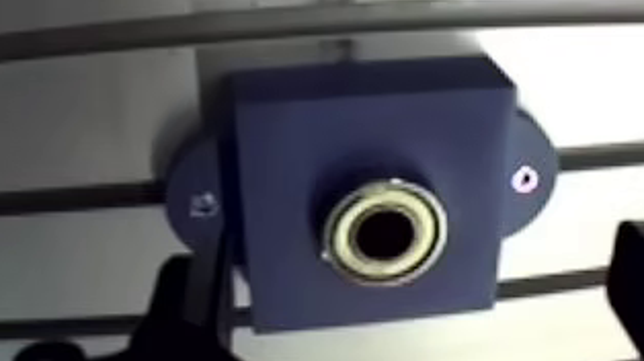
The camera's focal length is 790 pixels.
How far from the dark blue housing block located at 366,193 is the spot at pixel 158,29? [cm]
7.3 cm
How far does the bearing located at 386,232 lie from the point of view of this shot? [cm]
21.6 cm
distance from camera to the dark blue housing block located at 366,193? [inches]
8.1 in
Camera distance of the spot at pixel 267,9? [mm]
213 mm
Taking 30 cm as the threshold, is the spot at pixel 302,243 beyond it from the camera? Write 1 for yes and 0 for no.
0
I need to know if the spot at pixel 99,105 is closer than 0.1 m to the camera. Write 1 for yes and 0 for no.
0
